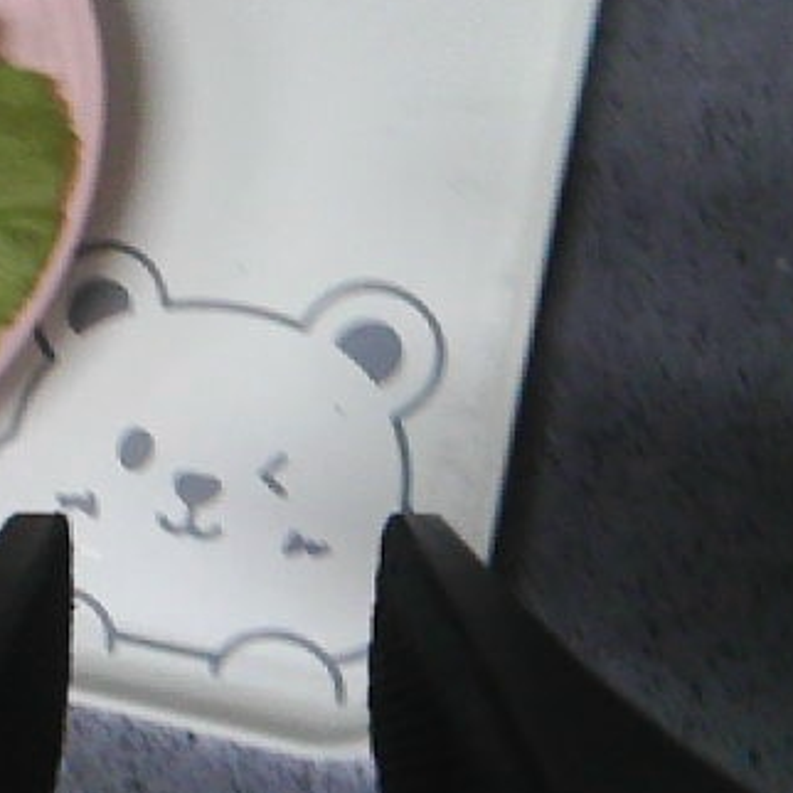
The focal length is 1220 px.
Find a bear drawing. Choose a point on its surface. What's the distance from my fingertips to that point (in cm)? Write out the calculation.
Where the fingertips would meet: pixel (229, 601), depth ≈ 12.0 cm
Bear drawing: pixel (220, 449), depth ≈ 29.4 cm
Forward = object depth - fingertip depth = 29.4 - 12.0 = 17.4 cm
Right of the fingertips ≈ -0.2 cm
Down from the fingertips ≈ 0.7 cm
Total distance = sqrt(forward^2 + right^2 + down^2) = sqrt(17.4^2 + (-0.2)^2 + 0.7^2) = 17.4 cm
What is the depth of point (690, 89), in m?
0.290
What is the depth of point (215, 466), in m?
0.294
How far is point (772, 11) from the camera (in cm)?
29.0
